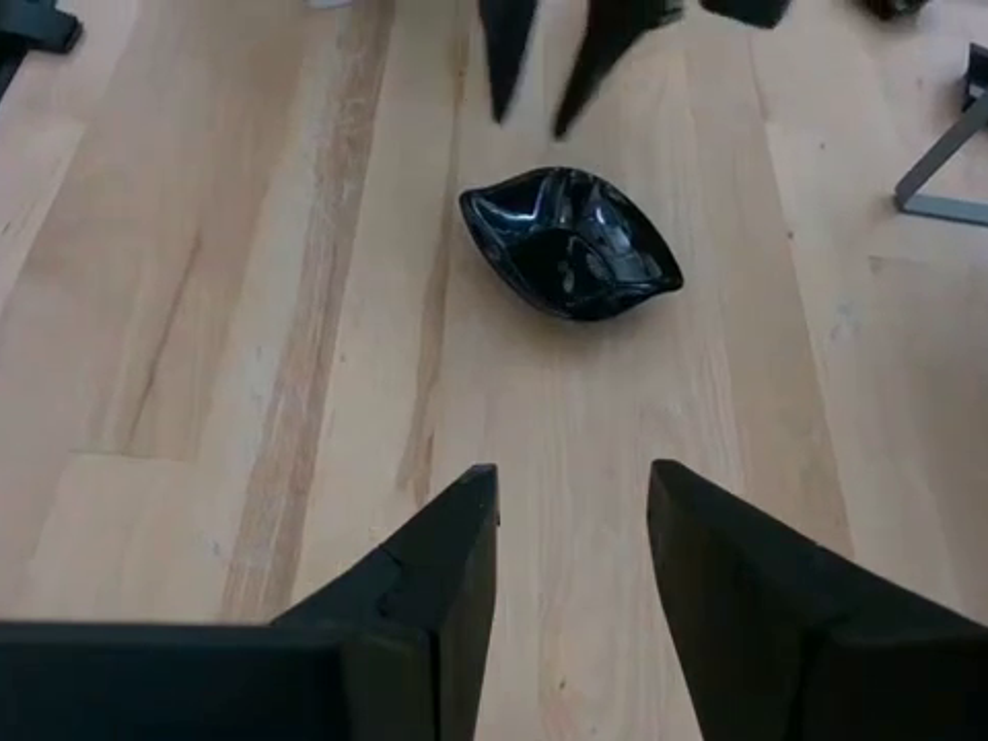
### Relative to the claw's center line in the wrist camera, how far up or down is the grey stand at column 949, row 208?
up: 0.9 cm

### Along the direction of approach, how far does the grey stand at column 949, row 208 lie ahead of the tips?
31.8 cm

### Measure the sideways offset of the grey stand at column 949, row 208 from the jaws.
right: 26.3 cm

